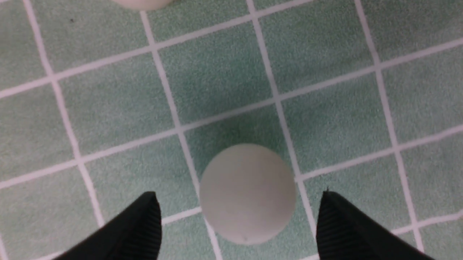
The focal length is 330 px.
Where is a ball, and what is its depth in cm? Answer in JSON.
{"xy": [248, 185], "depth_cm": 13.8}
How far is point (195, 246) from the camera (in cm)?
15.5
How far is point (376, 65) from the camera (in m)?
0.144
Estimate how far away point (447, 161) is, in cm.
14.9
